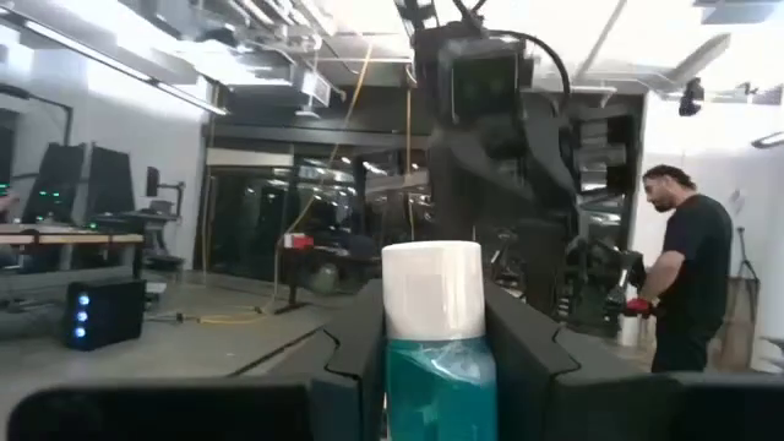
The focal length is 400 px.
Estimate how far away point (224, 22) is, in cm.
367.6
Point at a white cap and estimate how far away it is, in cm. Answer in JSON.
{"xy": [434, 292], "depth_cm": 8.2}
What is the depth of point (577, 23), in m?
3.441
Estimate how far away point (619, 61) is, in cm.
401.4
